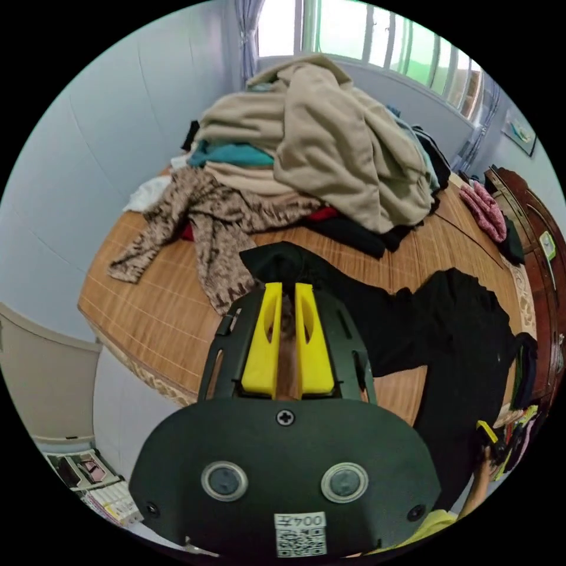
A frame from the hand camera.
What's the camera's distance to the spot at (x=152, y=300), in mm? approx. 344 millimetres
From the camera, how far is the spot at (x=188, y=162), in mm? approx. 436 millimetres
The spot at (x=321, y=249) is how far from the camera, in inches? approx. 16.4 inches
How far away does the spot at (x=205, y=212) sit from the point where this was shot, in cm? approx. 39.4 centimetres
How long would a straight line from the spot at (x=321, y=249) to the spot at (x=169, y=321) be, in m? approx. 0.414 metres
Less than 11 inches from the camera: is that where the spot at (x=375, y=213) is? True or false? false
